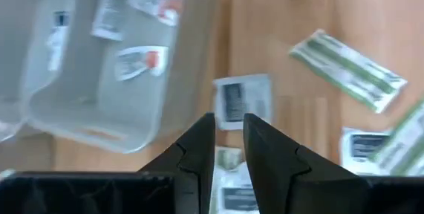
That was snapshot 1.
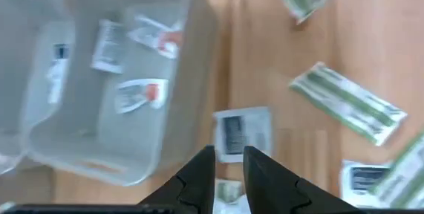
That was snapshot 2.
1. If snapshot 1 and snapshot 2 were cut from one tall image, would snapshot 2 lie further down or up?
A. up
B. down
A
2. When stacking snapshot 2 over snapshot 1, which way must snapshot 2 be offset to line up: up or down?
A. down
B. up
B
